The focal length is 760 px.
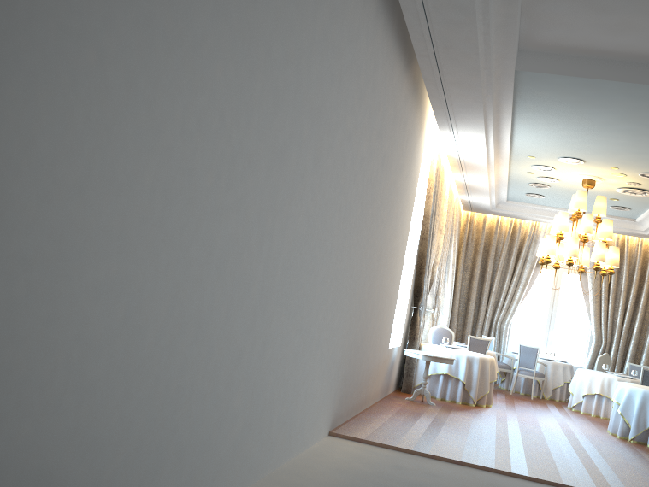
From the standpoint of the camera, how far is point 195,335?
4.00m

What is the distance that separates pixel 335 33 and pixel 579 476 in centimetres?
528

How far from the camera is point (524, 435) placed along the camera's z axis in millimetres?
10249

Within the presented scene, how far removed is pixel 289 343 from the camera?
5823 mm

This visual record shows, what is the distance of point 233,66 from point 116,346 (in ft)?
5.10

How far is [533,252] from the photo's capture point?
725 inches

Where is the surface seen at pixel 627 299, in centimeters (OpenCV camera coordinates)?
(726, 134, 1805)

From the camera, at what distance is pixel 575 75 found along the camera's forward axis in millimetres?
8500

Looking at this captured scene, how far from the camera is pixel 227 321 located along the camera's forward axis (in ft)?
14.5

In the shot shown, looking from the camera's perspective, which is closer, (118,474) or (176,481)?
(118,474)

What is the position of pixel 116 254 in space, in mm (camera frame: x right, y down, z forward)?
(-832, 42, 3065)

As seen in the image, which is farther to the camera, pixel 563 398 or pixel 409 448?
pixel 563 398

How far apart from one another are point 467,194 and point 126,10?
14067mm

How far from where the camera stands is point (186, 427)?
409cm

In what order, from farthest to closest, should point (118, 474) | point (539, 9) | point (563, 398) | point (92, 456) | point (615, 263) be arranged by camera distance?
point (563, 398) > point (615, 263) > point (539, 9) > point (118, 474) > point (92, 456)

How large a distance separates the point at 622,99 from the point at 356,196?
153 inches

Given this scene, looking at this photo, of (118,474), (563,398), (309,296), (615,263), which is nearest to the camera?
(118,474)

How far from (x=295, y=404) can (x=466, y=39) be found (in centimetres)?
381

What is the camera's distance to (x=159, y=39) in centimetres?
310

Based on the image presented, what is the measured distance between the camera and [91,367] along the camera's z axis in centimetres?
302

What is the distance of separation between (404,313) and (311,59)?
7.99 metres

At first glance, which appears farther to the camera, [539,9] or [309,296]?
[539,9]

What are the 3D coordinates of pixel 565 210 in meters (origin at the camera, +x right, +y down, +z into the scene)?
(5.58, -0.76, 17.41)
